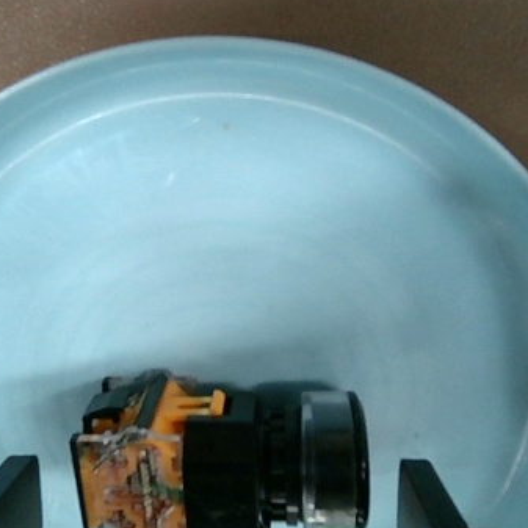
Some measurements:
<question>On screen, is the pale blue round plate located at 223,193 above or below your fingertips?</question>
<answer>The pale blue round plate located at 223,193 appears above the fingertips in the picture.</answer>
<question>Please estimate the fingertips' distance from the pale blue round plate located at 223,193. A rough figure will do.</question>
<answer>I estimate 8 centimeters.</answer>
